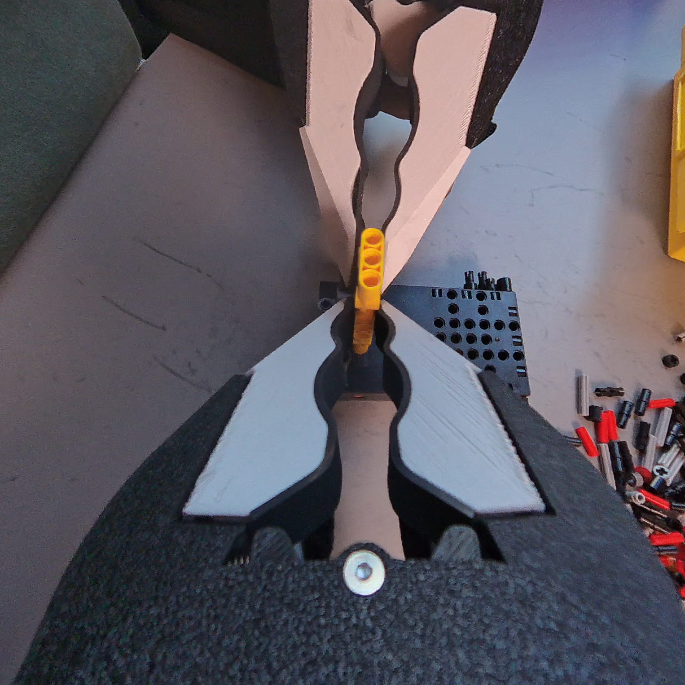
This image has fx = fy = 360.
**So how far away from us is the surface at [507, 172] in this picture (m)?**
around 0.242 m

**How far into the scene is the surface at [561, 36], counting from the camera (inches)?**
around 11.3 in

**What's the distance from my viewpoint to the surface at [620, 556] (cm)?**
around 5.5 cm

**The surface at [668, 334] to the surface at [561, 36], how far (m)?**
around 0.265 m

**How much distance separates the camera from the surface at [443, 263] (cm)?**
around 21.7 cm

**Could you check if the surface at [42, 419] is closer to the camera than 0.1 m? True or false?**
false

